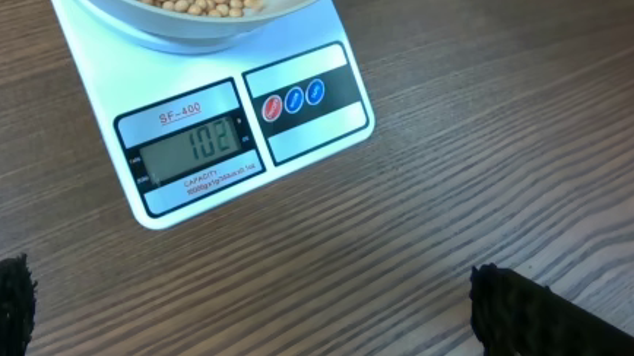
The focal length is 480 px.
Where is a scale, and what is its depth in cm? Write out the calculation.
Location: (225, 111)
Endpoints: (88, 95), (331, 3)
Size in pixels = sqrt((331 - 88)^2 + (95 - 3)^2) = 260 px
Real size: about 15.0 cm
Distance = focal length * real size / size in pixels = 480 * 15.0 / 260 = 27.7 cm
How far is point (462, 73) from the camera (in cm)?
33.8
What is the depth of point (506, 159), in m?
0.336
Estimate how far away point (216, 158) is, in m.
0.255
